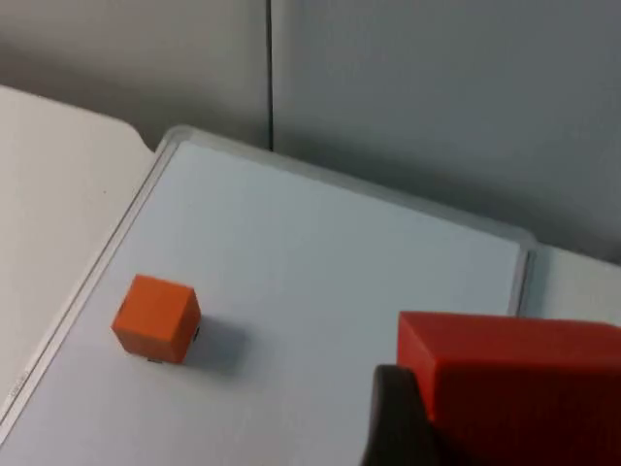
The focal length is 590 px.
> For the log: distance between the orange cube at (155, 317) and the red cube at (515, 384)?
408 millimeters
> How much distance separates the camera from the orange cube at (155, 317)?
472 millimeters
> Can you tell if the grey partition wall at (437, 96) is closer to the camera than the red cube at (515, 384)?
No
> How much distance lies between point (603, 59) and point (569, 235), point to point?
224 millimeters
> I want to know how far point (603, 59) is from the camera.
436 millimeters
> Give the depth of point (406, 58) relative to the camera.
496 millimeters
> Say the depth of point (233, 200).
596 millimeters
